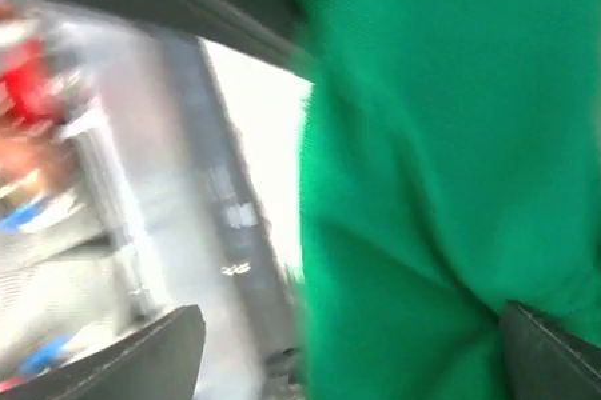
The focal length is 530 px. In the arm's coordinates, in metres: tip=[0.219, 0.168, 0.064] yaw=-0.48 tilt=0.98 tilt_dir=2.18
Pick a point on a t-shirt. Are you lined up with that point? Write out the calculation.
T-shirt: at (449, 192)
Spot straight below the gripper: (482, 260)
Offset right in the picture ≈ 0.028 m (measured in the arm's xy plane; from this camera angle, the point appears left of the landing spot)
Offset up in the picture ≈ 0.044 m
Picture right, in the arm's axes = (cos(yaw), sin(yaw)) = (cos(-0.48), sin(-0.48)) = (0.887, -0.462)
Picture up, in the arm's axes = (-sin(yaw), cos(yaw)) = (0.462, 0.887)
Move = offset right × picture right + offset up × picture up = 0.028 × (0.887, -0.462) + 0.044 × (0.462, 0.887) = (0.045, 0.026) m
Target = tip + move = (0.219, 0.168) + (0.045, 0.026) = (0.264, 0.194) m
Distance to move = √(0.045² + 0.026²) = 0.052 m
Lined up (within 0.02 m)? 0.052 ≥ 0.02, so no
